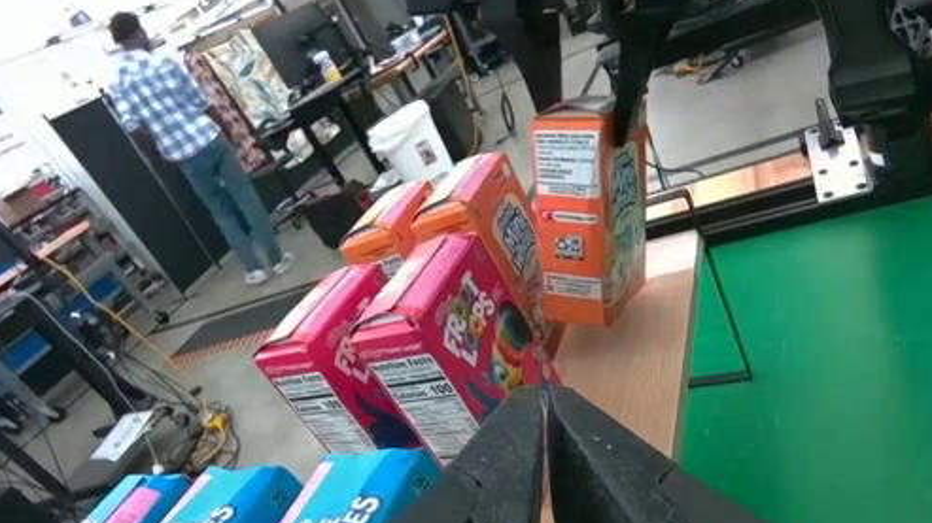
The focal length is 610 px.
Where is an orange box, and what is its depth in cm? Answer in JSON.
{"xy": [588, 170], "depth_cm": 31.7}
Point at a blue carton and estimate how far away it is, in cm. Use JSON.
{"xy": [237, 501], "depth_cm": 19.6}
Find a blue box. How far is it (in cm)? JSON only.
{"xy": [362, 488], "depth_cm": 17.0}
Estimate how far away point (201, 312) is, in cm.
471.6
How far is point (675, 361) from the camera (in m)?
0.342
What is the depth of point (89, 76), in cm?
472.7
